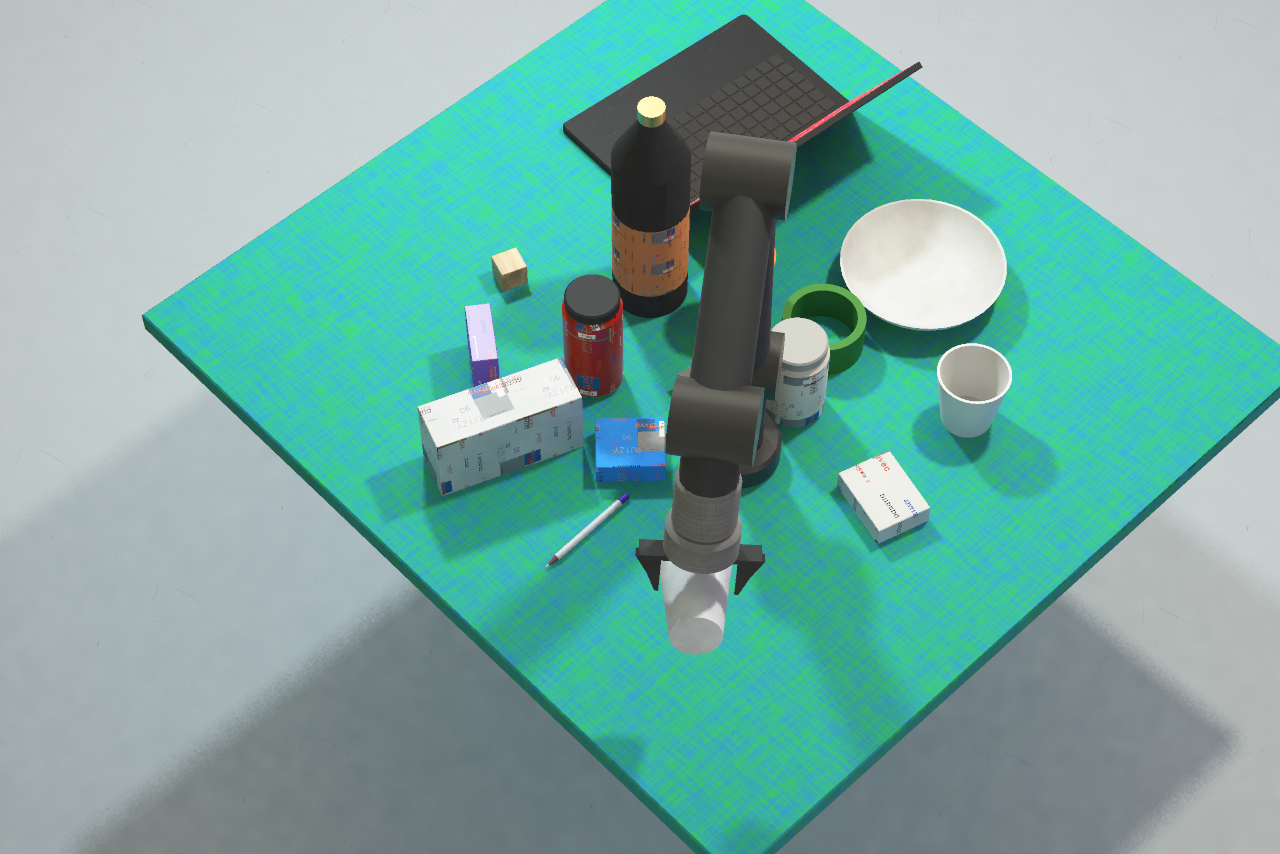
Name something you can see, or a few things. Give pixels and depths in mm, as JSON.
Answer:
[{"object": "cube", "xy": [509, 269], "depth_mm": 2812}, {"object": "jar", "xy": [593, 335], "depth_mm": 2643}]

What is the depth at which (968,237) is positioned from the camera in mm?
2852

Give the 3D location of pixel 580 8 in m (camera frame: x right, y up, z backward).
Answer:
(-0.098, 0.690, -3.994)

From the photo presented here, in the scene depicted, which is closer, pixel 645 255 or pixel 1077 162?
pixel 645 255

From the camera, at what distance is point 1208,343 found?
279.2 centimetres

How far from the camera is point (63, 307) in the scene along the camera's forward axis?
3.635 m

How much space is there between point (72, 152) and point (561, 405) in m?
1.491

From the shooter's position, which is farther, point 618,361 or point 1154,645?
point 1154,645

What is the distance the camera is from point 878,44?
155.46 inches

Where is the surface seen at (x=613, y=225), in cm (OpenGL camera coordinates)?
(-3.0, 22.6, -272.2)

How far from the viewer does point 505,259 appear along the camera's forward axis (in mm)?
2821

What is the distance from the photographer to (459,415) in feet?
8.584

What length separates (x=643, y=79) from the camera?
9.880 feet

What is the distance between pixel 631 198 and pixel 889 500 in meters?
0.433

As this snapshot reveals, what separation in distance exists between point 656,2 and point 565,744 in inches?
38.53

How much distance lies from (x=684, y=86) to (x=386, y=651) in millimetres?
880

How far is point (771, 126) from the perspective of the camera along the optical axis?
9.729 feet

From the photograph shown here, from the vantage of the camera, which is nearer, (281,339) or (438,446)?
(438,446)
